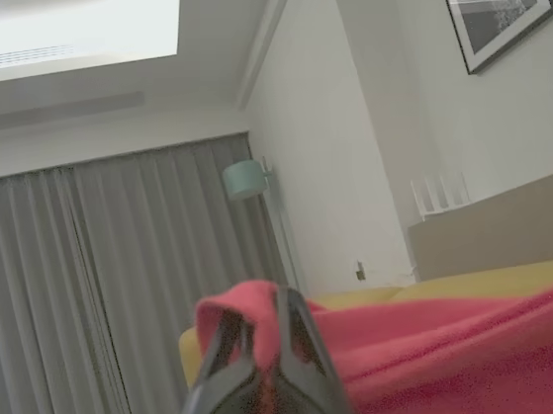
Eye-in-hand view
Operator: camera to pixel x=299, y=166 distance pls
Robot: 298 centimetres
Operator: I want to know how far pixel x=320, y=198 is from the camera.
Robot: 276 centimetres
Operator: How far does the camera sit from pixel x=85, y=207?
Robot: 352 centimetres
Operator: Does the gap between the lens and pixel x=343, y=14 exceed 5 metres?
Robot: no
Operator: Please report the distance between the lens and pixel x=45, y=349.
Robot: 324 centimetres
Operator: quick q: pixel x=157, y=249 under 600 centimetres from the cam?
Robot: yes
